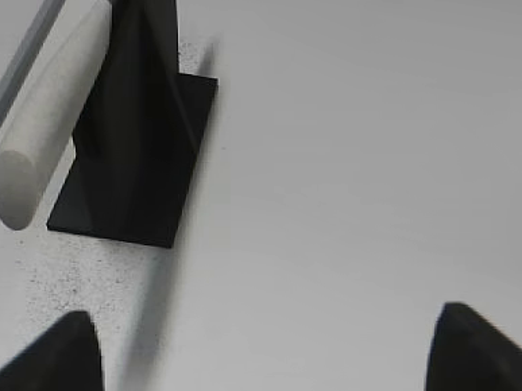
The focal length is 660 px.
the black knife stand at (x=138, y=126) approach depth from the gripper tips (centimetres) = 28.9
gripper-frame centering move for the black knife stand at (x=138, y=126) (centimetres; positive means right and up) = [-7.4, -3.8]
